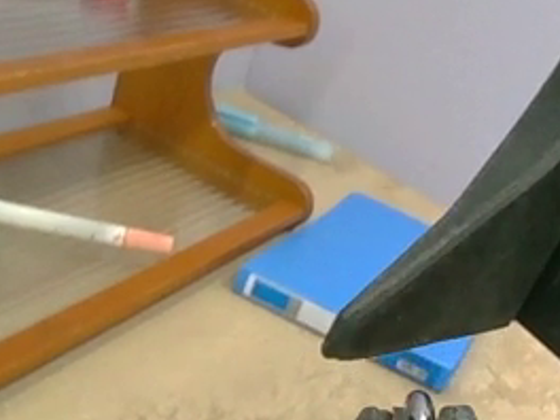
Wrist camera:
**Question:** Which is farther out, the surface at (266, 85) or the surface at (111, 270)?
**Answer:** the surface at (266, 85)

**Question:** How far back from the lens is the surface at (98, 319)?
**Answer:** approximately 549 mm

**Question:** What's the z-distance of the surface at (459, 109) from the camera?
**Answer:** approximately 851 mm

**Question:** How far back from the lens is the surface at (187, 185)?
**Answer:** approximately 752 mm

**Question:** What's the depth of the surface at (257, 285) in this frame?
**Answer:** approximately 635 mm

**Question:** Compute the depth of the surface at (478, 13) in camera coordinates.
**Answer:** approximately 821 mm

